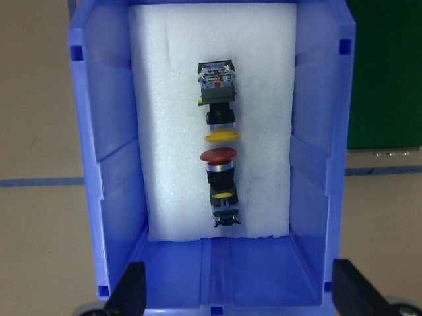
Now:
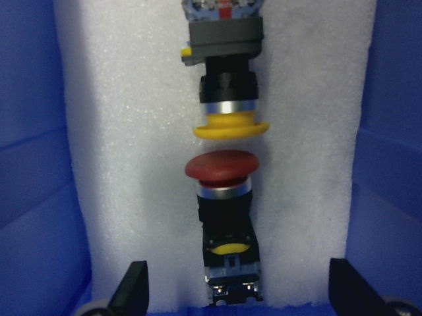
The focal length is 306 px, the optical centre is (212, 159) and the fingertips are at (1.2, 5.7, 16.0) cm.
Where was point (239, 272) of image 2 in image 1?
[228, 209]
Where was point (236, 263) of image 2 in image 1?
[226, 203]
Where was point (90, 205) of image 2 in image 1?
[149, 179]
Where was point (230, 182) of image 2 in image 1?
[223, 162]
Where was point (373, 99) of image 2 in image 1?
[295, 120]
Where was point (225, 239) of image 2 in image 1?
[221, 191]
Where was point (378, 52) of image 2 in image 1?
[298, 95]
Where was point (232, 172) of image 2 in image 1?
[223, 157]
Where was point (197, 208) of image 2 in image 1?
[207, 177]
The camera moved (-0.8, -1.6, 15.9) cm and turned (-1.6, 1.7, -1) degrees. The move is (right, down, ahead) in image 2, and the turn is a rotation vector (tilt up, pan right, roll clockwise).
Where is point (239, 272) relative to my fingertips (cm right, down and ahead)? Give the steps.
In image 1: (228, 209)
Lens distortion: small
With the camera's turn undone = (228, 209) rotated by (1.6, -1.7, 1) degrees = (218, 200)
Disparity in y = 200 - 272 = -72 px
Pixels from centre = 200 - 159 = 41 px
Depth = (focal length * move down - pixels from centre * move ahead) / disparity = (306 * (-1.6) - 41 * 15.9) / (-72) = (-489.6 - 651.9) / (-72) = -1141.5 / (-72) = 15.9 cm
Right of the camera = (x - centre x) * depth / focal length = (239 - 212) * 15.9 / 306 = 1.4 cm
Down from the camera = (y - centre y) * depth / focal length = (272 - 159) * 15.9 / 306 = 5.9 cm
From the fingertips = (right, down, depth) - fingertips = (1.4, 5.9, 15.9) - (1.2, 5.7, 16.0) = (0.2, 0.2, -0.1) cm
Would closing now pinch that exact spot? yes
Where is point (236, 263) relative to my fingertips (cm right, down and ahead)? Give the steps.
In image 1: (226, 203)
Lens distortion: small
With the camera's turn undone = (226, 203) rotated by (1.6, -1.7, 1) degrees = (216, 194)
Disparity in y = 194 - 263 = -69 px
Pixels from centre = 194 - 159 = 35 px
Depth = (focal length * move down - pixels from centre * move ahead) / disparity = (306 * (-1.6) - 35 * 15.9) / (-69) = (-489.6 - 556.5) / (-69) = -1046.1 / (-69) = 15.2 cm
Right of the camera = (x - centre x) * depth / focal length = (236 - 212) * 15.2 / 306 = 1.2 cm
Down from the camera = (y - centre y) * depth / focal length = (263 - 159) * 15.2 / 306 = 5.2 cm
From the fingertips = (right, down, depth) - fingertips = (1.2, 5.2, 15.2) - (1.2, 5.7, 16.0) = (0.0, -0.5, -0.8) cm
Would closing now pinch that exact spot? yes
